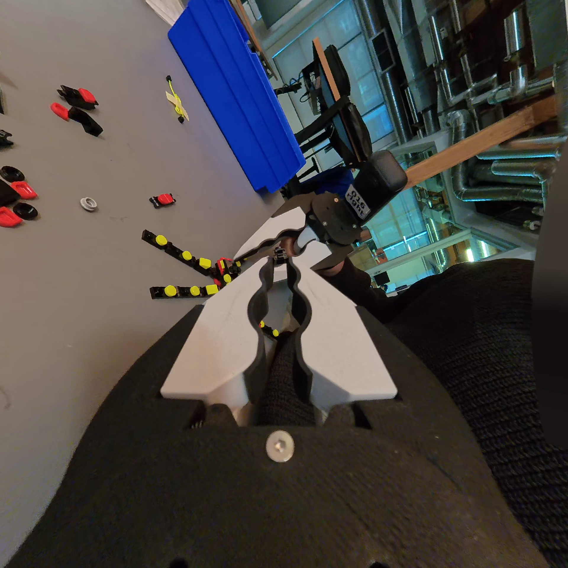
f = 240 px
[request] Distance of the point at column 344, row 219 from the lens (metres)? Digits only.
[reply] 0.30
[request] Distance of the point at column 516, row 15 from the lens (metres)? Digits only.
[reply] 1.89
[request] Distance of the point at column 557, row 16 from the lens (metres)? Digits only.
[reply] 1.63
